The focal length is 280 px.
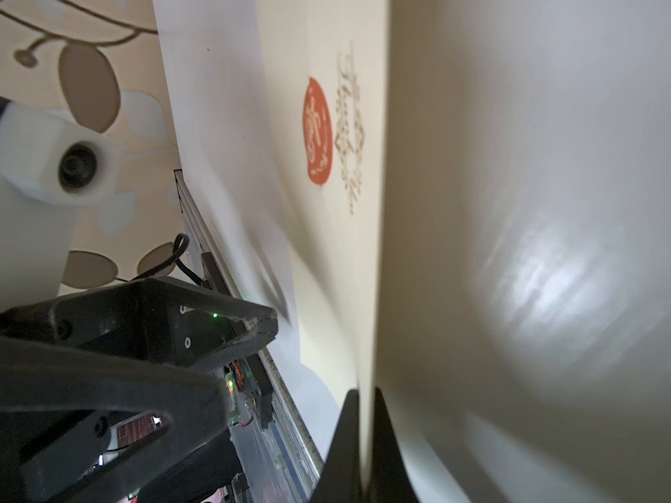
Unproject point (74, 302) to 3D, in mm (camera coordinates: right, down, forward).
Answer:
(-119, 22, 143)

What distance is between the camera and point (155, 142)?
48.9 centimetres

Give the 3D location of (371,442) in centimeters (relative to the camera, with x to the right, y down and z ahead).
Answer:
(0.9, 4.5, 7.0)

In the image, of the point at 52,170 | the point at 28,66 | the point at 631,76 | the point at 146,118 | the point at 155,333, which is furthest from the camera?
the point at 146,118

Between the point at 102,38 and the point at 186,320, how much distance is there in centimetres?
42.4

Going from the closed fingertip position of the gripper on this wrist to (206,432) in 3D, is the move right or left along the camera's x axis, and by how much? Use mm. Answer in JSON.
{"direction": "left", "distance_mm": 59}

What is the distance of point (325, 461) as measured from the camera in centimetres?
6.8

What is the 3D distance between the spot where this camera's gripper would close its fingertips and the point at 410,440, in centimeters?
2.2

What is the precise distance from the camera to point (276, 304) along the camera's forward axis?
0.642ft

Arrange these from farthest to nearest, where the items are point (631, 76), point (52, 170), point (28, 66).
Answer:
point (28, 66), point (52, 170), point (631, 76)

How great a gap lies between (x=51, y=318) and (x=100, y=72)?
1.413 feet

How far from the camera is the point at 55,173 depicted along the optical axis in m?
0.124

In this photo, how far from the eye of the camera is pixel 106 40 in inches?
15.75

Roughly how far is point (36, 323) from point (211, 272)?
0.220 meters

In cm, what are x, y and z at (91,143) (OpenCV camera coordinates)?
(-10.3, -4.3, 13.0)

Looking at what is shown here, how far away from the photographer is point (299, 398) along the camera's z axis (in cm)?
19.6

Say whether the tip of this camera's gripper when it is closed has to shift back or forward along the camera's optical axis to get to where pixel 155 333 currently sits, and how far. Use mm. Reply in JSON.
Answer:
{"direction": "forward", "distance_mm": 88}

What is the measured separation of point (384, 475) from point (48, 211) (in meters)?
0.171

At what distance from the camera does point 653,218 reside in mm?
33

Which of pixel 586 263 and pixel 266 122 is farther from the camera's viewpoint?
pixel 266 122

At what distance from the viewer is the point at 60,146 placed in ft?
0.400

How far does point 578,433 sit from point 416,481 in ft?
0.232

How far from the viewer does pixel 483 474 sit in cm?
7.3

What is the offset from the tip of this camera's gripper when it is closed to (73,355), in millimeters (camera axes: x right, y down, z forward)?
(-95, -17, 7)

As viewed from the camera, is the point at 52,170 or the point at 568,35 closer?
the point at 568,35

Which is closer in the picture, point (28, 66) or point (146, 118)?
point (28, 66)
